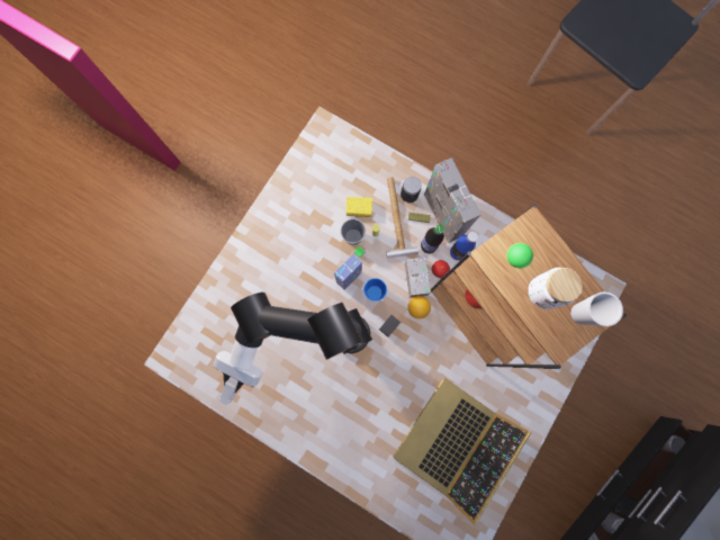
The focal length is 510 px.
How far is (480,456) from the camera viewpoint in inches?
63.83

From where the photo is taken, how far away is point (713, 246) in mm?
2437

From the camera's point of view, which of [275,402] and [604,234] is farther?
[604,234]

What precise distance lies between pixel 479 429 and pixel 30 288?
2089mm

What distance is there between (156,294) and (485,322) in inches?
61.54

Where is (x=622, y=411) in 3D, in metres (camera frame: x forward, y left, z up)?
(2.300, -1.178, -0.633)

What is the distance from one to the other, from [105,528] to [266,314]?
157.6 cm

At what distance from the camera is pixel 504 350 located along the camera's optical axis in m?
1.528

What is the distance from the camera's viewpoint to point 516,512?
2.223 m

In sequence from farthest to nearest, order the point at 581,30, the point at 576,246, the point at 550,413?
the point at 576,246 → the point at 581,30 → the point at 550,413

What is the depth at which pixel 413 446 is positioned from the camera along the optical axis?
1672mm

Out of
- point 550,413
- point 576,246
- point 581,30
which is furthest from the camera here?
point 576,246

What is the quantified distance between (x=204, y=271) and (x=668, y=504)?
2.040m

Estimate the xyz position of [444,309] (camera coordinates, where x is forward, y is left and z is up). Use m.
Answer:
(1.763, -0.292, -0.137)

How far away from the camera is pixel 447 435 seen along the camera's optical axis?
1677 millimetres

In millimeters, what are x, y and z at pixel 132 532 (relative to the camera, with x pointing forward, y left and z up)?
(2198, 976, -1126)

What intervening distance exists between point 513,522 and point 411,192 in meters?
1.517

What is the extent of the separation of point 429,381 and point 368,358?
0.218 meters

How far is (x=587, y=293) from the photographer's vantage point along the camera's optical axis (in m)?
1.148

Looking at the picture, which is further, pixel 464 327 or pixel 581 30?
pixel 581 30

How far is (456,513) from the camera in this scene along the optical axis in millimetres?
1647

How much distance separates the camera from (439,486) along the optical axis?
165.0 centimetres
